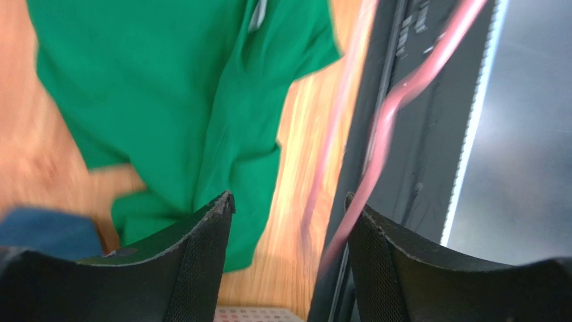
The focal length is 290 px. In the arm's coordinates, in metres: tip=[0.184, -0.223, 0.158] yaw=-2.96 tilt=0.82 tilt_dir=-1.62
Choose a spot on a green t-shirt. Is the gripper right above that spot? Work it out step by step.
Green t-shirt: pixel (167, 82)
Where the gripper would land: (258, 173)
Error right in the image ≈ -0.076 m
Error up in the image ≈ 0.077 m
Image right, in the arm's axes = (cos(yaw), sin(yaw)) = (cos(-2.96), sin(-2.96)) = (-0.984, -0.181)
Image up, in the arm's axes = (-sin(yaw), cos(yaw)) = (0.181, -0.984)
Move = error right × image right + error up × image up = -0.076 × (-0.984, -0.181) + 0.077 × (0.181, -0.984) = (0.089, -0.062) m
New position = tip + move = (0.184, -0.223) + (0.089, -0.062) = (0.273, -0.285) m
Length of the move = √(0.089² + (-0.062)²) = 0.108 m
Lined up (within 0.02 m)? 0.108 ≥ 0.02, so no
